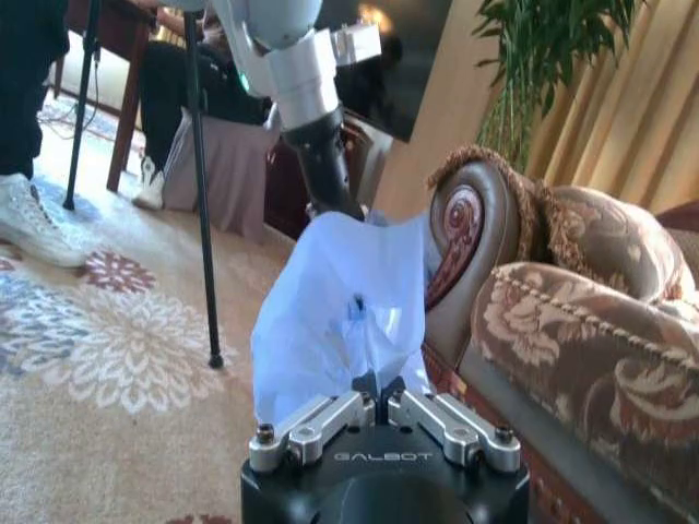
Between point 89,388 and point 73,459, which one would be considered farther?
point 89,388

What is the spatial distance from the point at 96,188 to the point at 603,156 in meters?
2.831

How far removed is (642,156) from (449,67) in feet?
4.200

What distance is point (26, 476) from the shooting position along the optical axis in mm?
466

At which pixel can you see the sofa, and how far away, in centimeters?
(568, 296), 72.5 centimeters

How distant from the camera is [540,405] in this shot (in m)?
0.772

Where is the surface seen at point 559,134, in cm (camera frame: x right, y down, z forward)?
(149.3, -72.8, 254.8)

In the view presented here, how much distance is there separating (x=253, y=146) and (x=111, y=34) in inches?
26.65

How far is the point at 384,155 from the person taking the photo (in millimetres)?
2580

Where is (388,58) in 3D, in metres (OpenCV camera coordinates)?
(0.232, -1.041, 2.330)

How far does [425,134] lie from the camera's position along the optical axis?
2.665 metres

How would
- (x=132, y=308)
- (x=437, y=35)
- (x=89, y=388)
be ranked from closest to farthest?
(x=89, y=388), (x=132, y=308), (x=437, y=35)

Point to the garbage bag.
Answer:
(340,317)

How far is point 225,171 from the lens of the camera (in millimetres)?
1826

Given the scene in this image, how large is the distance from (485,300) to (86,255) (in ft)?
3.440

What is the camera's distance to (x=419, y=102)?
2384mm

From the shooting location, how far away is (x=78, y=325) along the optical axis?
0.745 metres

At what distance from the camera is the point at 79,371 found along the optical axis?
2.110 ft
